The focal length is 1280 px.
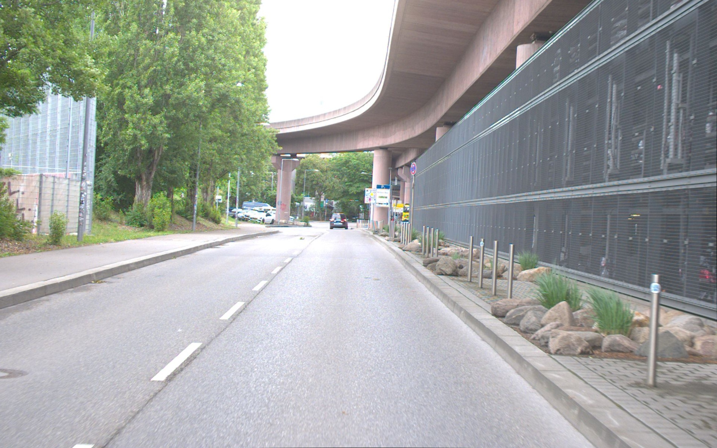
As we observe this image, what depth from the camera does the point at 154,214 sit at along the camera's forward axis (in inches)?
2531

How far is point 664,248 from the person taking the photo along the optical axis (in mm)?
20724

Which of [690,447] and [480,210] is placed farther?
[480,210]

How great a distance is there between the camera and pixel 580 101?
29.7 metres

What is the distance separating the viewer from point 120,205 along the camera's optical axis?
63364 mm

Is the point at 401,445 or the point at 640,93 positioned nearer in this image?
the point at 401,445

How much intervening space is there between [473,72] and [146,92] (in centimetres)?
1945

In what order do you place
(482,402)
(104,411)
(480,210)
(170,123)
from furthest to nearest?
(170,123) > (480,210) > (482,402) > (104,411)

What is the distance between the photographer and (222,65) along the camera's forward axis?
212 ft

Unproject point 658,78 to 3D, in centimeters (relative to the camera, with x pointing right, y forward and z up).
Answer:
(512, 2168, 236)

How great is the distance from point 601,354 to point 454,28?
5076cm

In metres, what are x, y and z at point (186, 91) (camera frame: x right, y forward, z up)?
(-8.17, 61.77, 6.14)

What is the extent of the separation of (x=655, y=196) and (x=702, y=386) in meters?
10.8

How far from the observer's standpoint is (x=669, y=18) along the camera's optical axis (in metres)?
21.1

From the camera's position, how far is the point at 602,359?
40.2 feet

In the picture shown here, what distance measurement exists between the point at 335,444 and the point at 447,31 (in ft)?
184

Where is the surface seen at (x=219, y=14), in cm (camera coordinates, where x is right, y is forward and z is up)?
(-669, 6269, 996)

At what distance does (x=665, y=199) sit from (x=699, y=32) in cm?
299

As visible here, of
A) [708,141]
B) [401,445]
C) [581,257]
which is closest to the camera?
[401,445]

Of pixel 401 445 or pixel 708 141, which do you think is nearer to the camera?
pixel 401 445

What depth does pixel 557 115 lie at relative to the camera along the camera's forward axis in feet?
109

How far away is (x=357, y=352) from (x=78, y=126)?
150 ft

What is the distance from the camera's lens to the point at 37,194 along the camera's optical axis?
4294 cm
